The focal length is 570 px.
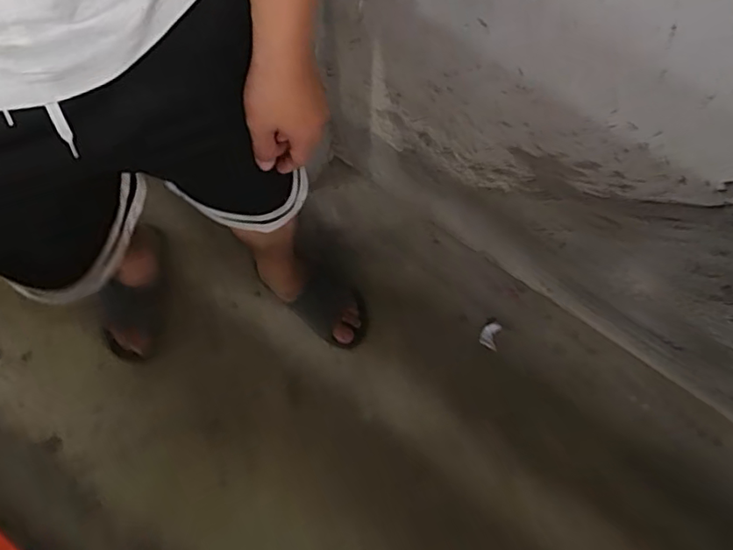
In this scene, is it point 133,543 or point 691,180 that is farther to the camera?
point 133,543

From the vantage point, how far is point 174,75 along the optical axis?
0.63m

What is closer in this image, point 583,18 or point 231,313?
point 583,18

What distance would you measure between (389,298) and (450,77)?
49.4 cm

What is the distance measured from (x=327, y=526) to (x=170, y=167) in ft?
2.33

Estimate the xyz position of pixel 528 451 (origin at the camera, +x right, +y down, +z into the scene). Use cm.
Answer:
(31.4, 34.3, 110.7)

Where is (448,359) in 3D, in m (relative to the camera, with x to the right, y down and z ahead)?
(0.163, 0.168, 1.135)

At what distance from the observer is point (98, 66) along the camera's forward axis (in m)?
0.45

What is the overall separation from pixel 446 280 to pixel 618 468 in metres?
0.50

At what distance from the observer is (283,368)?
1131 millimetres

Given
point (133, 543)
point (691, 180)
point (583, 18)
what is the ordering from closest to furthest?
point (583, 18)
point (691, 180)
point (133, 543)

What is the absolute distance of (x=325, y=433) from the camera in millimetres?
1100

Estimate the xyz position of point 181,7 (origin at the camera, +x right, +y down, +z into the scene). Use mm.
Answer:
(-149, -215, 457)

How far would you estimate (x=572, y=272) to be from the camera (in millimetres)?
1037

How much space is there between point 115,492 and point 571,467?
0.86 meters

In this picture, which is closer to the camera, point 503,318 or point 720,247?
point 720,247

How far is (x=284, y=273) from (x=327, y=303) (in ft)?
0.41

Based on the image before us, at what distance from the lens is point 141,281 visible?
112.9cm

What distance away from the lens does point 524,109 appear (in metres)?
0.73

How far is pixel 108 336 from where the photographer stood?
1.11 m

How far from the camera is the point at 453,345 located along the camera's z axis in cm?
114.3

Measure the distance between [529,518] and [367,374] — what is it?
1.327 ft

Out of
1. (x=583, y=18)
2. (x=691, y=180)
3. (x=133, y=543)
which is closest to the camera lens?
(x=583, y=18)
